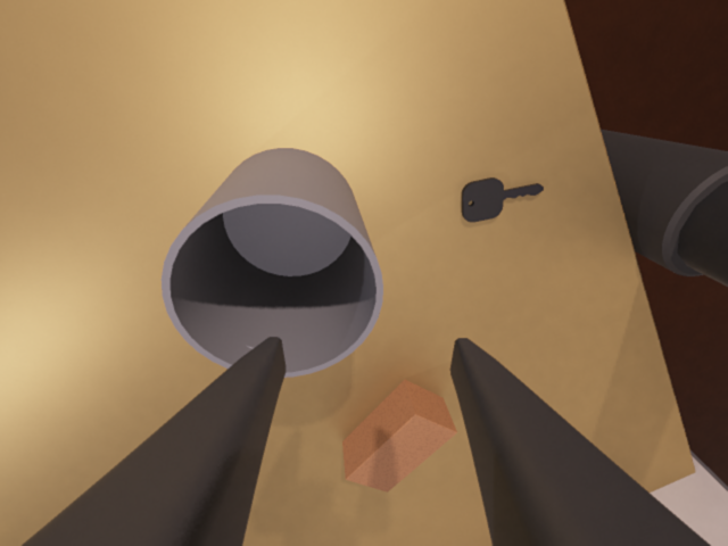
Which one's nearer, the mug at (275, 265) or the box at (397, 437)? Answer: the mug
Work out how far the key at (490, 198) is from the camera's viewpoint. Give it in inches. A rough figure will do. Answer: 9 inches
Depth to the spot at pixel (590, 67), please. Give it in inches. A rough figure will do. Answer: 31 inches
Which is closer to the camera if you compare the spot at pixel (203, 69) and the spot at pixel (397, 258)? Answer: the spot at pixel (203, 69)
